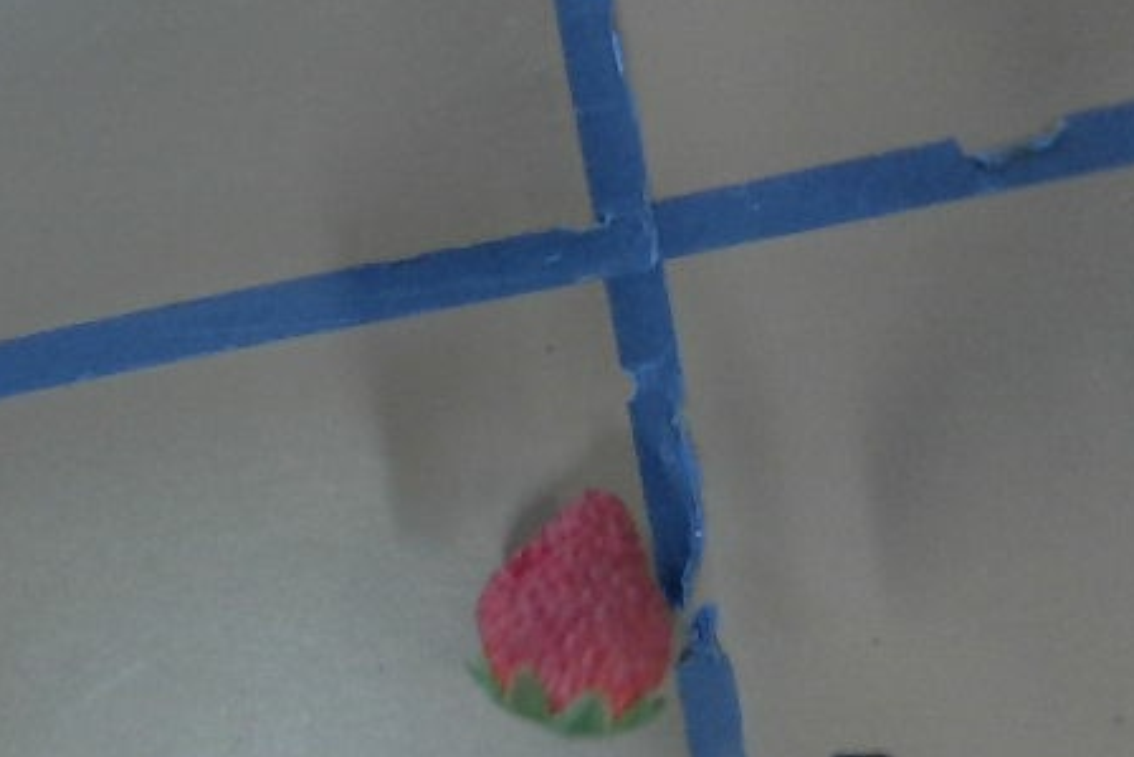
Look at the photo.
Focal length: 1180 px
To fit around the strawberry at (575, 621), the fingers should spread 34 millimetres.
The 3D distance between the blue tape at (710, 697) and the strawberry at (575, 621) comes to 30 millimetres.
